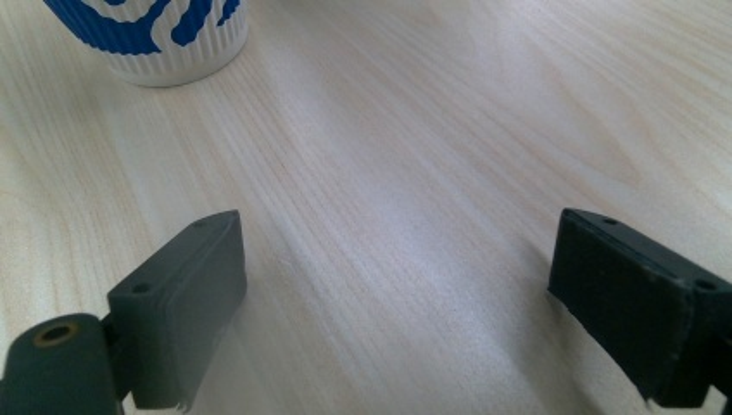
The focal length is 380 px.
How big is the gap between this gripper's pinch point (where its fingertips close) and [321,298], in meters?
0.029

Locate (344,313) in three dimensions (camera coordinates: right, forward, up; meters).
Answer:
(-0.005, 0.098, -0.028)

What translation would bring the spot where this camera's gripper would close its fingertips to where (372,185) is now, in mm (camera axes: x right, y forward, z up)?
(-7, 4, 15)

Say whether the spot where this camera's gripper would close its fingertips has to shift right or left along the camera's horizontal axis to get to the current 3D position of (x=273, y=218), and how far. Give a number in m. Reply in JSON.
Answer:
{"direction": "left", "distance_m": 0.036}

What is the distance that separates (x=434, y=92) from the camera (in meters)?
0.133

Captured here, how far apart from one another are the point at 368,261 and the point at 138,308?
0.194 ft

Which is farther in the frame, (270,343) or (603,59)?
(603,59)

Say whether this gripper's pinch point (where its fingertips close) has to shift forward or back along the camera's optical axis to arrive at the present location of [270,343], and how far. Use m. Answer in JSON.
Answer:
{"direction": "back", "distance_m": 0.018}

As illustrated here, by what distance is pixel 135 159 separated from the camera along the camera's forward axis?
121 mm

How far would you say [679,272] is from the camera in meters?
0.060

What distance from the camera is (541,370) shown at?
9.1 centimetres

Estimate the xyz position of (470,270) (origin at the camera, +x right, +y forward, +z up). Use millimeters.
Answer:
(29, 103, -17)

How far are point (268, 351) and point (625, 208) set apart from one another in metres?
0.110

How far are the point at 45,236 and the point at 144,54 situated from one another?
6.3 cm

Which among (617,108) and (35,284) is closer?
(35,284)

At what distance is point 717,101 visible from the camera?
0.130 metres

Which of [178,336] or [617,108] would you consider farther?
[617,108]

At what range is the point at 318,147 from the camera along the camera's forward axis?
0.402 feet

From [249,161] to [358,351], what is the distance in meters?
0.067

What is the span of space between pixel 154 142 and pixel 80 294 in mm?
51

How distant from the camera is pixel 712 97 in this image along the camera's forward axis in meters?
0.131

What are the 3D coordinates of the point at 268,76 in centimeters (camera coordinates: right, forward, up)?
(-3.5, 13.8, 4.8)

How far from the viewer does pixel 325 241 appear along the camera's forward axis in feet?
0.353

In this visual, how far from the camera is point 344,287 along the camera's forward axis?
0.101 metres

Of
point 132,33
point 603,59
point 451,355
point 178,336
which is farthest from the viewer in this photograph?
point 603,59

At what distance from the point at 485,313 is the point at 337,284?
0.131ft

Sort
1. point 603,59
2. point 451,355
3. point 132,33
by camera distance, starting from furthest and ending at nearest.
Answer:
point 603,59 → point 132,33 → point 451,355
